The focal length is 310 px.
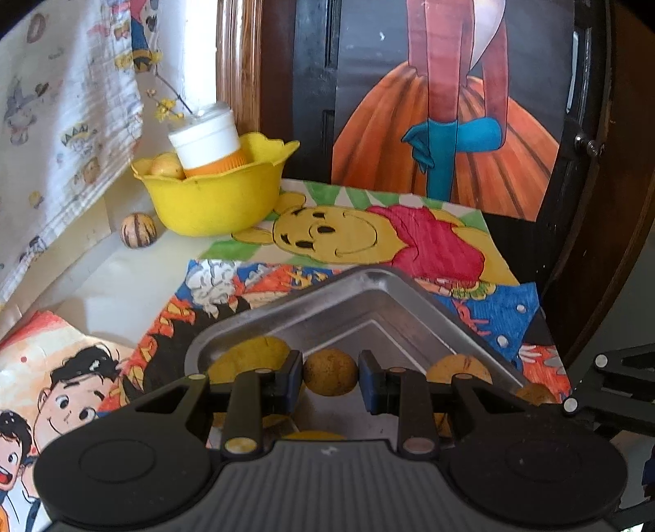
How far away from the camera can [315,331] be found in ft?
0.793

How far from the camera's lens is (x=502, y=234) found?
0.756m

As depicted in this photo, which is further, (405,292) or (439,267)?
(439,267)

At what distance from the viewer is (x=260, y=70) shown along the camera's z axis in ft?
1.283

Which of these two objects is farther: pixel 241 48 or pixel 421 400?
pixel 241 48

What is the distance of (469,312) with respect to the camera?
0.260 meters

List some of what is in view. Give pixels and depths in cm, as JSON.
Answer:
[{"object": "worktop", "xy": [115, 287], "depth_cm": 27.9}, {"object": "striped nut", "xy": [138, 230], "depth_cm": 32.5}, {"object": "tray", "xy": [369, 295], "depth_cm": 27.3}, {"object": "yellow bowl", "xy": [213, 201], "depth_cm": 30.5}, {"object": "small brown fruit", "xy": [330, 371], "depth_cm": 14.0}, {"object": "bear drawing", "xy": [344, 237], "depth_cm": 38.3}]

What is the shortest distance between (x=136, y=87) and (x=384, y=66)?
0.505 m

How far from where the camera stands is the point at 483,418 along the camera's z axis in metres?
0.067

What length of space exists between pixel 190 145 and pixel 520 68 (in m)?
0.730

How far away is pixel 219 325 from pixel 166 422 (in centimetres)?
17.5

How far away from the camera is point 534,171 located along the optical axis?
24.76 inches

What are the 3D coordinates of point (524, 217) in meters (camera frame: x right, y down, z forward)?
(0.550, -0.186, 0.715)

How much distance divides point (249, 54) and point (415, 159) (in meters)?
0.448

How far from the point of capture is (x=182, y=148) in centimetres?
29.4

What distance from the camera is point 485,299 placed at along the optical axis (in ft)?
0.885

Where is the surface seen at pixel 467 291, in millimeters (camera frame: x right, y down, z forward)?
(135, 8, 277)

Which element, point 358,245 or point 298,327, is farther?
point 358,245
